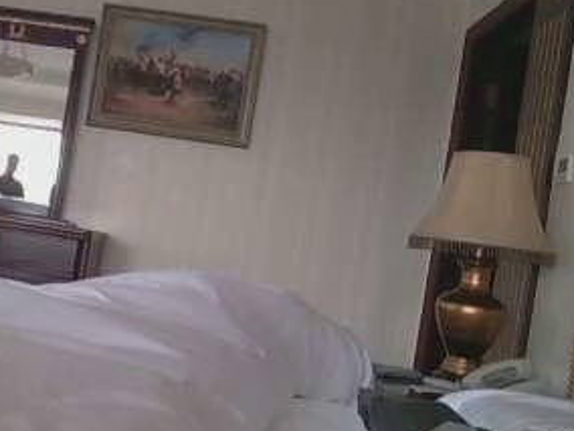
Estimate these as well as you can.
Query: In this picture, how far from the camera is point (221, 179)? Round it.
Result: 382 centimeters.
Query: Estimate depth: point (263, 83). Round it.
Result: 386 centimeters.
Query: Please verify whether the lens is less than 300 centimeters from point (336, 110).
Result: Nope.
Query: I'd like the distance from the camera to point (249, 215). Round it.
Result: 383 centimeters.
